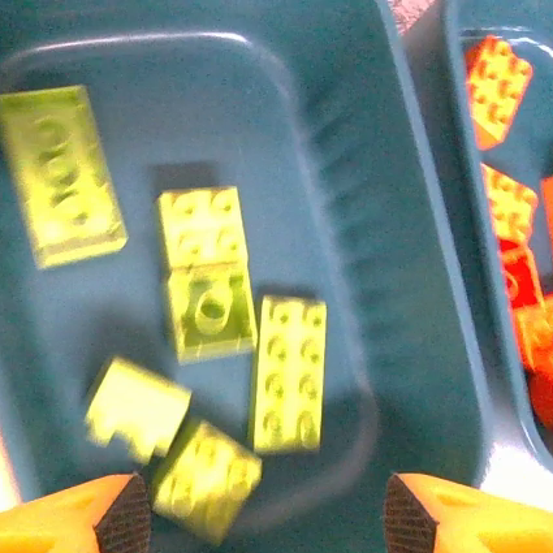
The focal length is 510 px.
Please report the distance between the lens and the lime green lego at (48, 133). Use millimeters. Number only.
190
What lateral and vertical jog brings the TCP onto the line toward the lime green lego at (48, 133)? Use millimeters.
left 81, up 50
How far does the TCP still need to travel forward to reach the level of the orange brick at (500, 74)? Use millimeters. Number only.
220
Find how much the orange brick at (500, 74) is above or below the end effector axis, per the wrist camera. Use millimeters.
up 69
